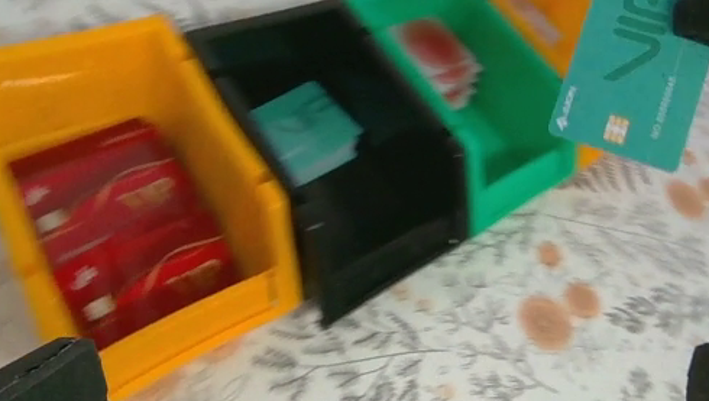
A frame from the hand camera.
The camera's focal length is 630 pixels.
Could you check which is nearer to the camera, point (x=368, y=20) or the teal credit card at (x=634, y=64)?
the teal credit card at (x=634, y=64)
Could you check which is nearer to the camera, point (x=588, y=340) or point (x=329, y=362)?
point (x=329, y=362)
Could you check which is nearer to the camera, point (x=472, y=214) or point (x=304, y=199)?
point (x=304, y=199)
